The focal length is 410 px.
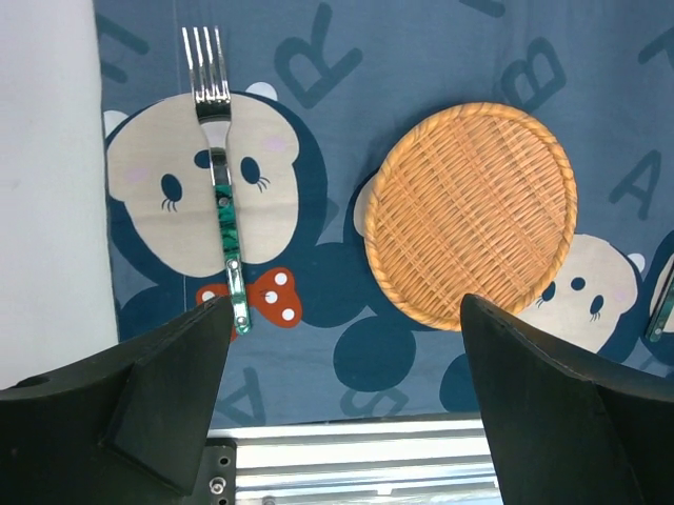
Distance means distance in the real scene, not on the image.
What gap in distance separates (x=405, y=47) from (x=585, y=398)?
0.937 feet

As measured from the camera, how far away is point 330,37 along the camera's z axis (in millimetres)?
286

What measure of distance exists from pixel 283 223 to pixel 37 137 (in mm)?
170

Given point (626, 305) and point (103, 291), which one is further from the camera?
point (626, 305)

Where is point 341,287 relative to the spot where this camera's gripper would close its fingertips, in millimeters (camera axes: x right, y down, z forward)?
(-1, 8, 180)

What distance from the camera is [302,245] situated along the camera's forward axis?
0.32 metres

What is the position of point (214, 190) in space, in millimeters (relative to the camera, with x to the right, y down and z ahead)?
(-91, -44, 290)

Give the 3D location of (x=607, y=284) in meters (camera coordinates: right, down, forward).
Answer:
(0.248, 0.029, 0.381)

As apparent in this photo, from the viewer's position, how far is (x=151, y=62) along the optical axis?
26.8cm

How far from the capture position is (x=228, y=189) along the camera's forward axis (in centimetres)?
28.9

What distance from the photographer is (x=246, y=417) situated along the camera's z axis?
1.122 ft

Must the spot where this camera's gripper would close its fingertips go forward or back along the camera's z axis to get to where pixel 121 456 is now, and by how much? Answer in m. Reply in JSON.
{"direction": "back", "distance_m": 0.072}

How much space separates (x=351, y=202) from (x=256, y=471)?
247 mm

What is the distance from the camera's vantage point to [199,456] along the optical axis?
4.63 inches

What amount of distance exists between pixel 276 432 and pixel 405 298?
0.532 ft

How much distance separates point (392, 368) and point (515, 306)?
4.60 inches

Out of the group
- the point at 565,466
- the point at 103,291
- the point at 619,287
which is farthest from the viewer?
the point at 619,287

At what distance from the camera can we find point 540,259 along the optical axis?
0.34m

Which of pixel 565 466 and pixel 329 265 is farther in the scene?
pixel 329 265

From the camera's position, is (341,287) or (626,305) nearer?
(341,287)

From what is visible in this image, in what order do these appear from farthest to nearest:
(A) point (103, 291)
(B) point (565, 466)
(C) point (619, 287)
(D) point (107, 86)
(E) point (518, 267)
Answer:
1. (C) point (619, 287)
2. (E) point (518, 267)
3. (A) point (103, 291)
4. (D) point (107, 86)
5. (B) point (565, 466)

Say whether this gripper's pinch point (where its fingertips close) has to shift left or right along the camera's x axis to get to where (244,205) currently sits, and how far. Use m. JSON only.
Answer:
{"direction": "left", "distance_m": 0.072}

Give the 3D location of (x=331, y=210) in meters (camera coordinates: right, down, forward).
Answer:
(-0.008, -0.032, 0.314)

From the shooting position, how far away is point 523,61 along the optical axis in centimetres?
31.6

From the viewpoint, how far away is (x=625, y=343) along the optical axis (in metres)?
0.40

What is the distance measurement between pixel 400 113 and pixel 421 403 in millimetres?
251

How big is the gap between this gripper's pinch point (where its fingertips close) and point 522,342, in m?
0.07
